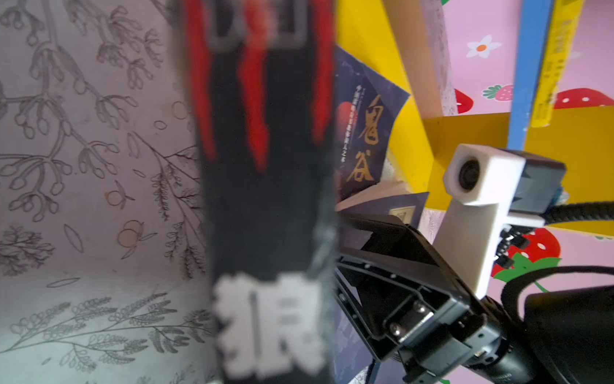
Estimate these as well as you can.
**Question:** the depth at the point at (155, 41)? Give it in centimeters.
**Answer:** roughly 11.8 centimeters

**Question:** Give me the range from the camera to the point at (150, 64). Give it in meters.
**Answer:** roughly 0.117 meters

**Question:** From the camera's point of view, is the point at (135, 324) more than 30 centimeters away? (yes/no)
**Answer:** no

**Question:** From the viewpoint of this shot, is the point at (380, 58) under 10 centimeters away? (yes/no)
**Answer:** no

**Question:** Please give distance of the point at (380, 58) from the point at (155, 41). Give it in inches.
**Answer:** roughly 9.8 inches

